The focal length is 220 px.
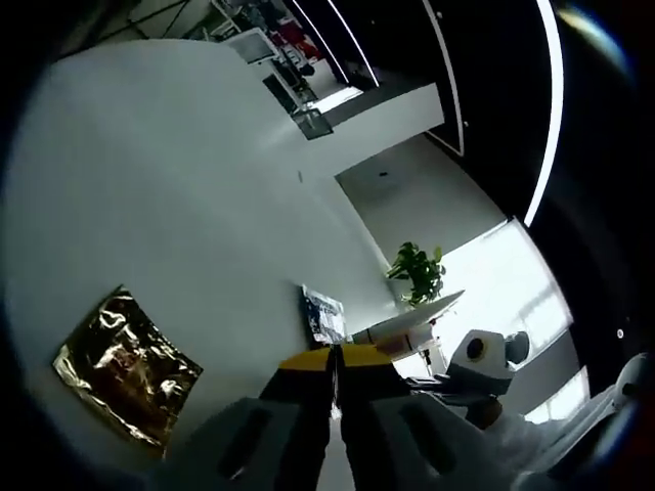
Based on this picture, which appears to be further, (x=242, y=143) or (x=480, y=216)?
(x=480, y=216)

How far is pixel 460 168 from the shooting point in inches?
116.16

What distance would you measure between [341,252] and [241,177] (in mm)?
318

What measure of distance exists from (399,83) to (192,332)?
363.8cm

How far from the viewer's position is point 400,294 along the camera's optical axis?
1.102 m

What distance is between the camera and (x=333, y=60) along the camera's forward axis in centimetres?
434.2

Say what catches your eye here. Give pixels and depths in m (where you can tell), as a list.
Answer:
- small printed packet (323, 313): 0.265 m
- gold foil sachet (125, 366)

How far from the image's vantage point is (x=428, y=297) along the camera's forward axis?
1.078 meters

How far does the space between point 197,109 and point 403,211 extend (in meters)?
3.102

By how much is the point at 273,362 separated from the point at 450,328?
2.587m

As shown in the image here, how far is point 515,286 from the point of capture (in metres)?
1.911

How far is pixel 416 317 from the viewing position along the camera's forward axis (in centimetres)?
27.0

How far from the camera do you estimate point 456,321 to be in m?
2.114

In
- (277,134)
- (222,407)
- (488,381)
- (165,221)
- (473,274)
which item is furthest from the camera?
(473,274)

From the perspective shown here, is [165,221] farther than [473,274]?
No

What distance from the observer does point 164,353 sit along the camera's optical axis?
75 millimetres

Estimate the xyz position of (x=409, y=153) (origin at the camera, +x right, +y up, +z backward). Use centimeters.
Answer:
(141.9, 166.3, -347.9)

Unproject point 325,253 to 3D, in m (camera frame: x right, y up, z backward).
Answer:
(-0.010, -0.014, -0.405)
